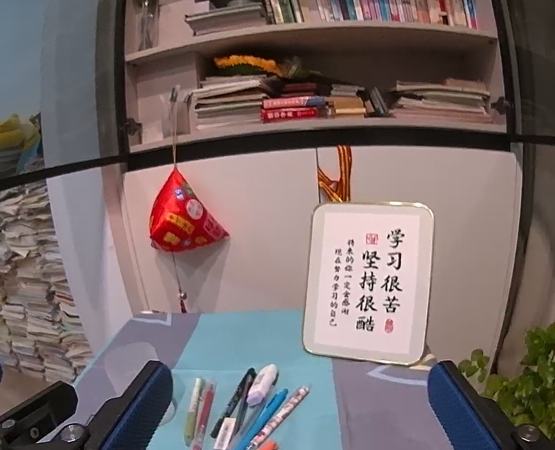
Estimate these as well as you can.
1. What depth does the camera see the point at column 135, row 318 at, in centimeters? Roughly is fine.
66 centimeters
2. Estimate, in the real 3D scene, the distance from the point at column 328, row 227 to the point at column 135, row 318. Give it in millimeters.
466 millimeters
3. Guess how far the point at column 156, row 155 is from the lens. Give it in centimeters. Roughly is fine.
84 centimeters
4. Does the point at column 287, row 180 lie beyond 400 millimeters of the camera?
yes
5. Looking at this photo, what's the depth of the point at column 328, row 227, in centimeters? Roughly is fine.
52 centimeters
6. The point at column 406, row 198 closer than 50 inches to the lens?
yes
